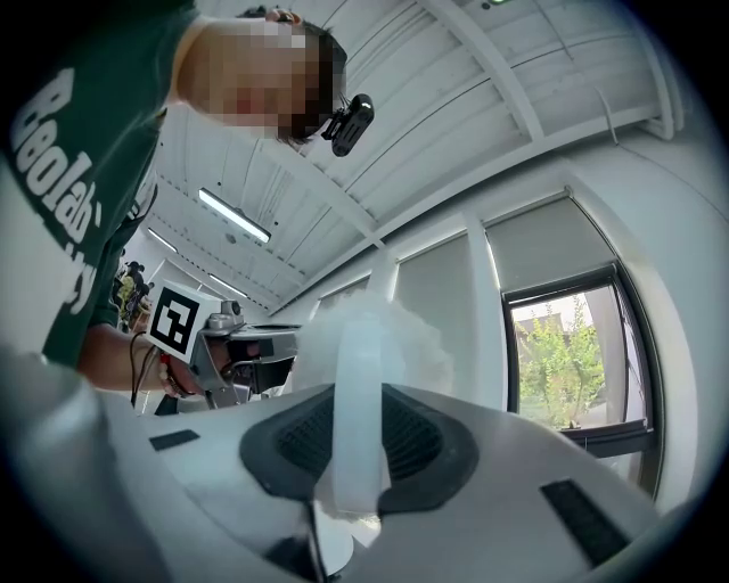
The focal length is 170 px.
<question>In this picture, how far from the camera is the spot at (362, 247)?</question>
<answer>Somewhere near 190.6cm.</answer>
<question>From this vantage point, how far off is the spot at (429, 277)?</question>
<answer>I'd estimate 133.1cm.</answer>
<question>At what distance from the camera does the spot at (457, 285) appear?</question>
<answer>Around 109.3cm.</answer>
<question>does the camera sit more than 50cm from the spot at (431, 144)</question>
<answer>yes</answer>
